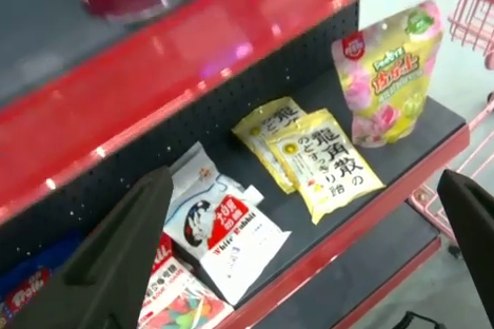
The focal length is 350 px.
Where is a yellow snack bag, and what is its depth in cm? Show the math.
Position in the image: (330, 173)
Edges: (292, 181), (352, 146)
Apparent span = sqrt((352 - 292)**2 + (181 - 146)**2) = 69 px
Real span ~ 12.2 cm
Depth = focal length * real span / apparent span = 350 * 12.2 / 69 = 61.9 cm
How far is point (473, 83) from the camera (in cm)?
125.2
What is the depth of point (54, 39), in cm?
16.4
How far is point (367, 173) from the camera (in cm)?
57.5
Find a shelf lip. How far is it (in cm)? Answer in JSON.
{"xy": [46, 137], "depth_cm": 16.0}
